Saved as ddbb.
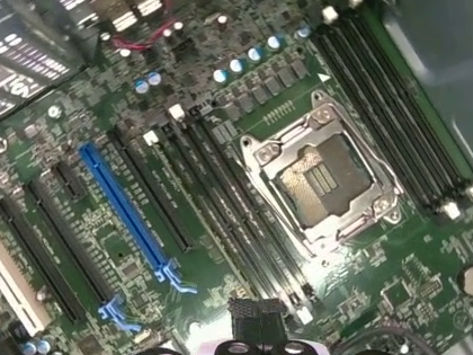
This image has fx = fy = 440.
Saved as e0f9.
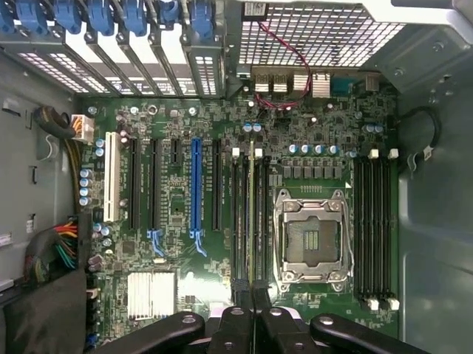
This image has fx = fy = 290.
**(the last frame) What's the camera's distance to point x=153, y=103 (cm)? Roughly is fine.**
29 cm

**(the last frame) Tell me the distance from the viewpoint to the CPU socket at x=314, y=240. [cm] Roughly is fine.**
29 cm

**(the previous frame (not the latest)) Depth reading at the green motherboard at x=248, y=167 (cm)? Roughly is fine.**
29 cm

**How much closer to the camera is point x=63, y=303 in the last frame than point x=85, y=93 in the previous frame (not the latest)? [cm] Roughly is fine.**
6 cm

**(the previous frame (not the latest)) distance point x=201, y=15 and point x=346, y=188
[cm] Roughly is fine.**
15 cm

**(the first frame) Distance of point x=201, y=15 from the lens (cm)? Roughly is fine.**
29 cm

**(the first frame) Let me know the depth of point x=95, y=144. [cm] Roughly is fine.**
29 cm

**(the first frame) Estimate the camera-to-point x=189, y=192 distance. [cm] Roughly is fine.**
29 cm

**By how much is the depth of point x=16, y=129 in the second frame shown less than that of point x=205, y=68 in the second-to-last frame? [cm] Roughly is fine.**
8 cm

